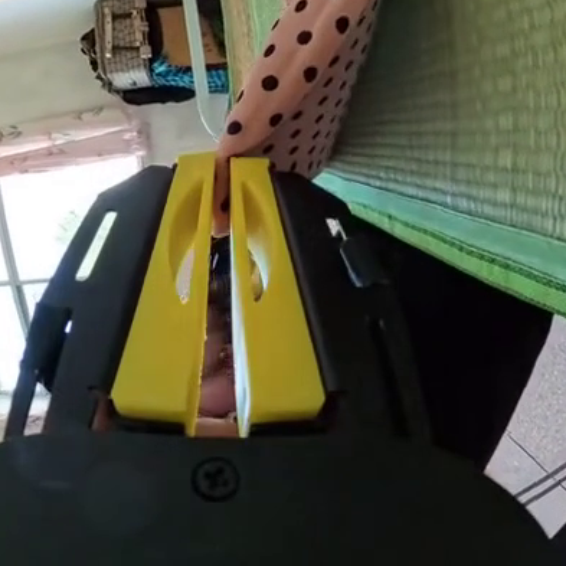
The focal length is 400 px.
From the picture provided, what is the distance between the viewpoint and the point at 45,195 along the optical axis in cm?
277.5

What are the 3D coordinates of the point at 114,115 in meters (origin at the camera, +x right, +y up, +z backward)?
(-1.180, 1.130, -2.481)

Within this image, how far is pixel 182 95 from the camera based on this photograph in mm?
2391

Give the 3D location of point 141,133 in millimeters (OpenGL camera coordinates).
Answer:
(-996, 1027, -2583)

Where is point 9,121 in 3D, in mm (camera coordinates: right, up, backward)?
(-2029, 1095, -2366)

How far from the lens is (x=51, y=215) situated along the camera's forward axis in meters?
2.850

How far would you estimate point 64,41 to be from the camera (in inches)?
87.07

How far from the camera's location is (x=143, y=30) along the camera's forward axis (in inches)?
69.85

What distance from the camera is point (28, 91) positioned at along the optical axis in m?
2.309

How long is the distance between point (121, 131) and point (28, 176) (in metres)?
0.925

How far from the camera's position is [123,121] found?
2.506m

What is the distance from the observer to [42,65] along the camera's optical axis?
225.4 centimetres

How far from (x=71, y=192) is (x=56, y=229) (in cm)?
35.0

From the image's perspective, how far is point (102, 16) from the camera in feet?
5.614
